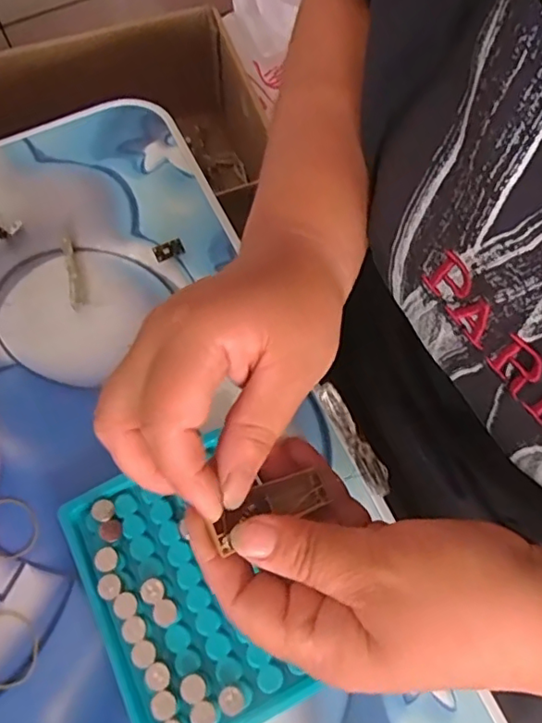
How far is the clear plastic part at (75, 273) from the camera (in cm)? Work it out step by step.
Edges: (68, 236), (79, 310)
Real size ≈ 4.7 cm
Size in pixels = sqrt((79 - 68)^2 + (310 - 236)^2) = 75 px
Focal length ≈ 570 px
Depth = focal length * real size / size in pixels = 570 * 4.7 / 75 = 35.7 cm
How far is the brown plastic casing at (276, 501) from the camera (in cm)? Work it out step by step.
Edges: (211, 534), (321, 479)
Real size ≈ 4.9 cm
Size in pixels = sqrt((321 - 211)^2 + (534 - 479)^2) = 123 px
Depth = focal length * real size / size in pixels = 570 * 4.9 / 123 = 22.7 cm
